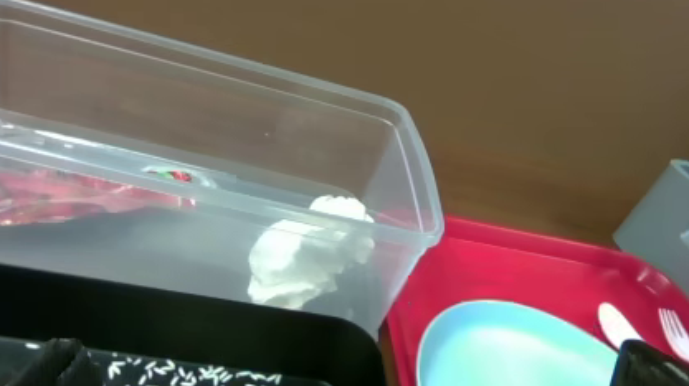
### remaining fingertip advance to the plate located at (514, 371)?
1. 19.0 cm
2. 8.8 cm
1

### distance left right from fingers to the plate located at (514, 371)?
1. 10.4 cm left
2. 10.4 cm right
2

